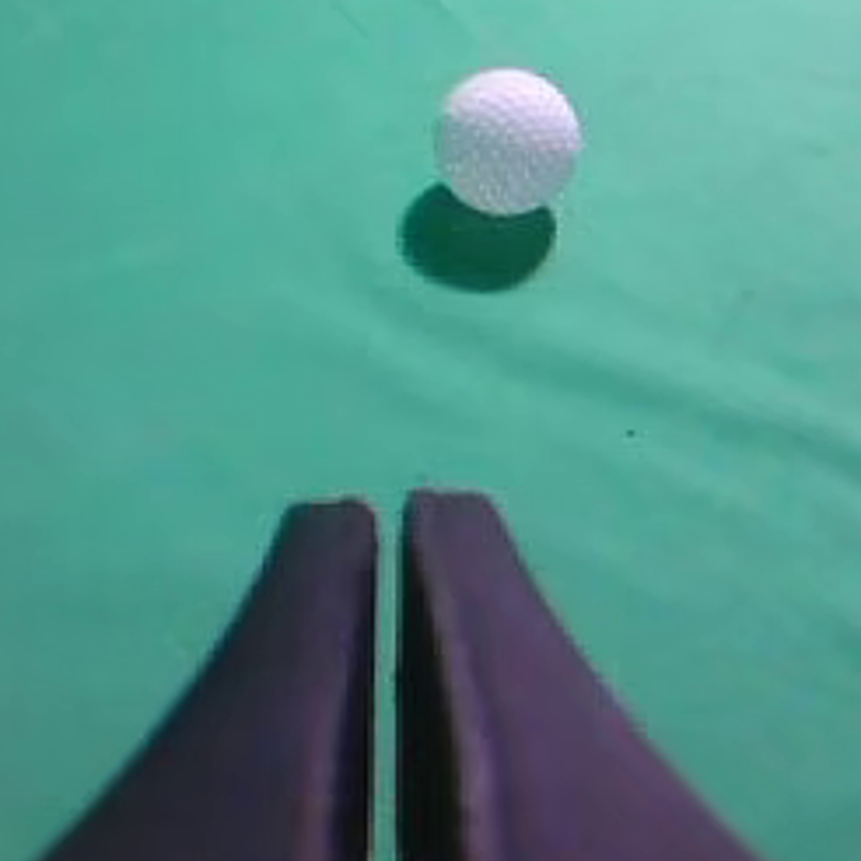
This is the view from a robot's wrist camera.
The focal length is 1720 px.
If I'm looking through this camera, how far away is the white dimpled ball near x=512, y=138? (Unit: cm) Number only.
44

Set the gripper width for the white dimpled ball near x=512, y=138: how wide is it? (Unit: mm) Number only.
36

